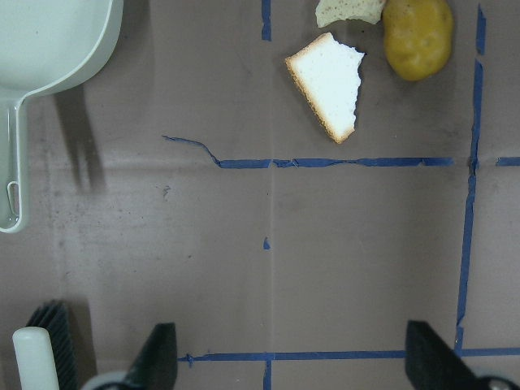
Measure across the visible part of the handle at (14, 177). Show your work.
True size ≈ 12.5 cm
Endpoints: (14, 100), (14, 231)
Apparent size = 231 − 100 = 131 px
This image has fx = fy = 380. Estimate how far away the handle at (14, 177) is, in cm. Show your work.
Depth = focal length × true size ÷ apparent size = 380 × 12.5 ÷ 131 = 36.3 cm
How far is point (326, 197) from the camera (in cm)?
44.2
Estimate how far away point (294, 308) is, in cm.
46.2
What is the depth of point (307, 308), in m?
0.462
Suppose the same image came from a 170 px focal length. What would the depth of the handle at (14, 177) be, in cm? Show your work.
Depth = focal length × true size ÷ apparent size = 170 × 12.5 ÷ 131 = 16.2 cm
